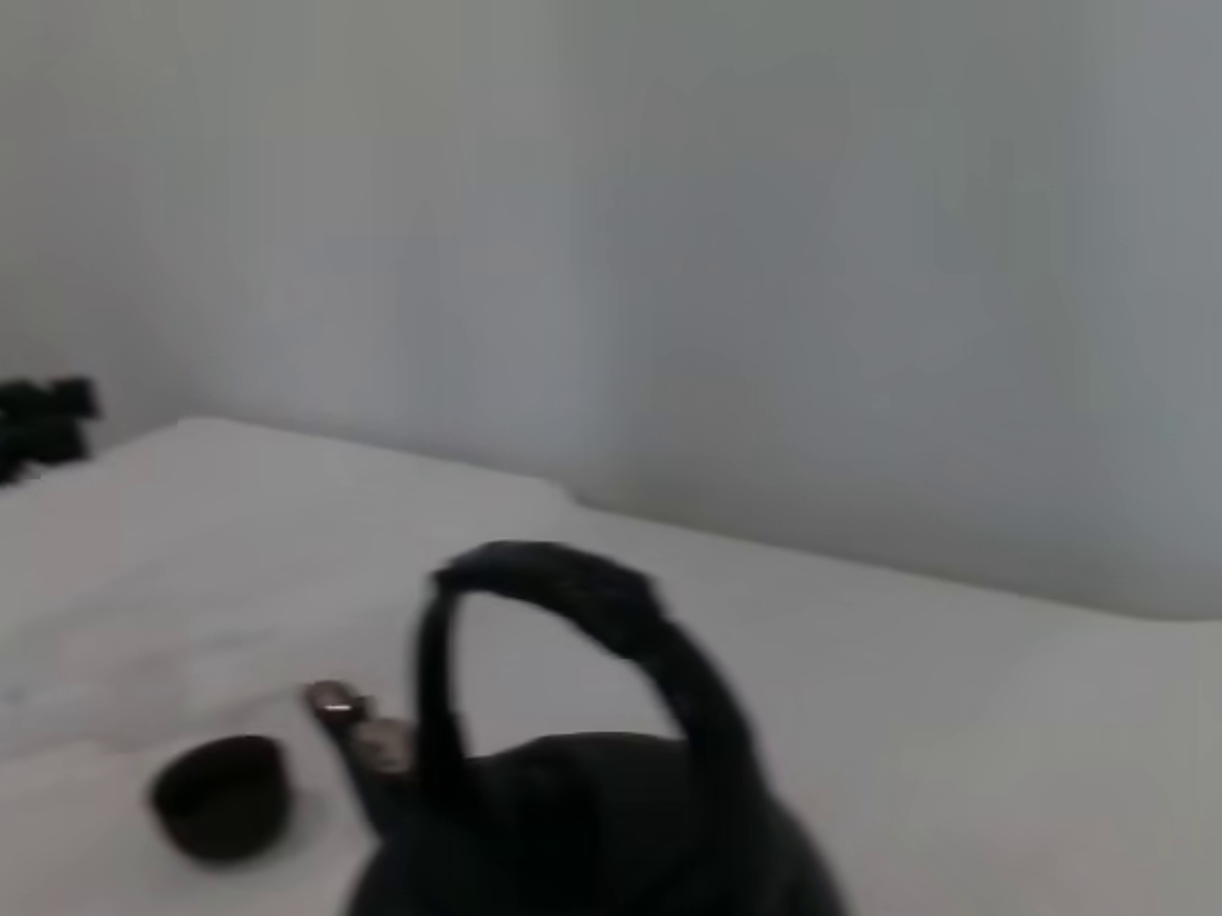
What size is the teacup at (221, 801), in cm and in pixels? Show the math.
Real span ≈ 4.6 cm
Endpoints: (208, 744), (235, 861)
Apparent span = √((235 - 208)² + (861 - 744)²) = 120 px
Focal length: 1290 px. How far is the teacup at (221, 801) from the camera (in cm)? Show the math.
Distance from the camera = focal length · real span / apparent span = 1290 · 4.6 / 120 = 49.4 cm
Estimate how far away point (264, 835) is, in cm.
48.0
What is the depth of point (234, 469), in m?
0.92
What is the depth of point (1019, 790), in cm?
46.2
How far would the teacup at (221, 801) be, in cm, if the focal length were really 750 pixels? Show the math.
Distance from the camera = focal length · real span / apparent span = 750 · 4.6 / 120 = 28.7 cm
